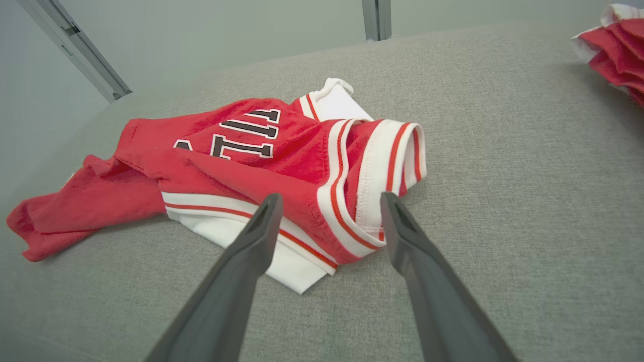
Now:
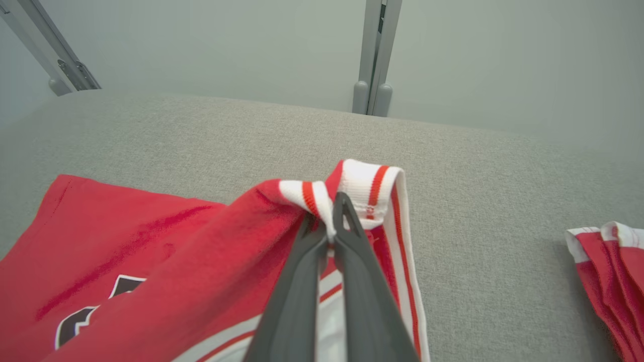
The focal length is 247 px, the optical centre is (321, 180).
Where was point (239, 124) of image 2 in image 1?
[262, 66]
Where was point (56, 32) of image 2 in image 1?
[106, 66]
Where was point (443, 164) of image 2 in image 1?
[447, 43]
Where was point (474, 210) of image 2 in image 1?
[480, 61]
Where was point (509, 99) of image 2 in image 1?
[520, 17]
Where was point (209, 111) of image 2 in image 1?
[236, 67]
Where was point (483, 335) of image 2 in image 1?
[503, 129]
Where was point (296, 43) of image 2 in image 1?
[303, 20]
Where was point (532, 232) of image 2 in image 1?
[542, 62]
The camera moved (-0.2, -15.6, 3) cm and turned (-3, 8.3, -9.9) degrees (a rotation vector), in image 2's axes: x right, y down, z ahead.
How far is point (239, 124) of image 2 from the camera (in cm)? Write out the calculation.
Same point in image 1: (262, 66)
Lens distortion: small
Without the rotation = (262, 66) rotated by (3, -8.3, 9.9) degrees = (244, 32)
Disparity in y = 32 - 124 = -92 px
Pixels from centre = 32 - 180 = -148 px
Depth = (focal length * move down - pixels from centre * move ahead) / disparity = (247 * (-15.6) - (-148) * 3) / (-92) = (-3853.2 - (-444)) / (-92) = -3409.2 / (-92) = 37.1 cm
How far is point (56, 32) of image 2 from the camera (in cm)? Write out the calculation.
Same point in image 1: (106, 66)
Lens distortion: too large to triangulate
Depth ~ 74.6 cm
